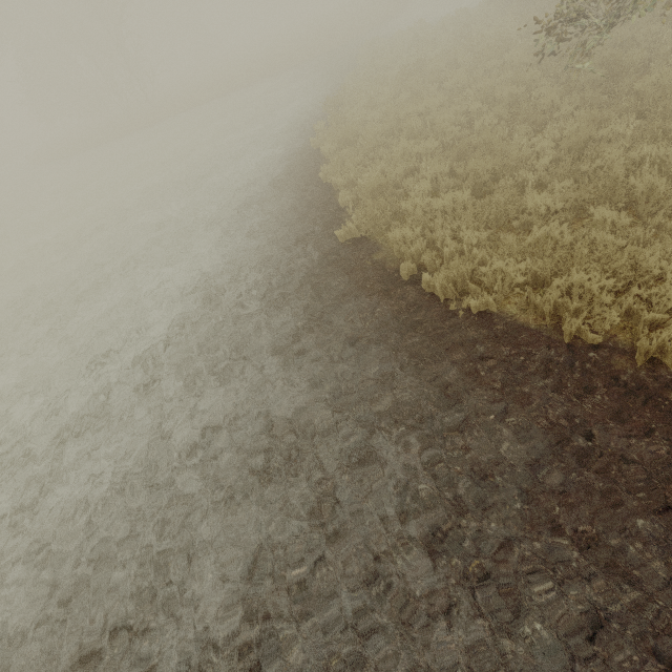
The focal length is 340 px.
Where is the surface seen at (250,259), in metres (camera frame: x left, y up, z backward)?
(1.99, 1.77, -7.81)

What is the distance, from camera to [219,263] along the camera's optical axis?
26.9 ft

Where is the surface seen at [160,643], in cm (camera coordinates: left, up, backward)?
(173, -302, -330)

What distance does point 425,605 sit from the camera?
2.88m

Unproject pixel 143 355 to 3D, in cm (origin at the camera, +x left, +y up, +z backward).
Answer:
(379, -38, -661)

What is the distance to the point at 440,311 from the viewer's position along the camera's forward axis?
196 inches

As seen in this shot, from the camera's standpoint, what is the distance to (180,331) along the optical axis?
677cm

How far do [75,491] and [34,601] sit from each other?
127 cm

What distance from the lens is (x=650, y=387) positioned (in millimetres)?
3439

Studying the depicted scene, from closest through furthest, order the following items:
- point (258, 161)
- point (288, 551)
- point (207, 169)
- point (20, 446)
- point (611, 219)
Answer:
point (288, 551)
point (611, 219)
point (20, 446)
point (258, 161)
point (207, 169)

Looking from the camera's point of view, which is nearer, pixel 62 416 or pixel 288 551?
pixel 288 551

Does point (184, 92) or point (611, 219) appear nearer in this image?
point (611, 219)

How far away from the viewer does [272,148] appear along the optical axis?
13250 millimetres

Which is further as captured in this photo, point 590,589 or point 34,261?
point 34,261

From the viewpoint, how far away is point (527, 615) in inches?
104

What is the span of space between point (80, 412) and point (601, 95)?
42.1ft

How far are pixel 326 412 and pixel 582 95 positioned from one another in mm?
8906

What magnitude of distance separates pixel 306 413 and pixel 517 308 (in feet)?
10.5

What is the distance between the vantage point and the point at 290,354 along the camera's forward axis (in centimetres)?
536

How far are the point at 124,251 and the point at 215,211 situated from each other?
3.25m

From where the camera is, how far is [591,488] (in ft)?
10.0

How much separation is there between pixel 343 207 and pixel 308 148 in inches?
208

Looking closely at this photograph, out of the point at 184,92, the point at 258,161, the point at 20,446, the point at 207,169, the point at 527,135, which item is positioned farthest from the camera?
the point at 184,92
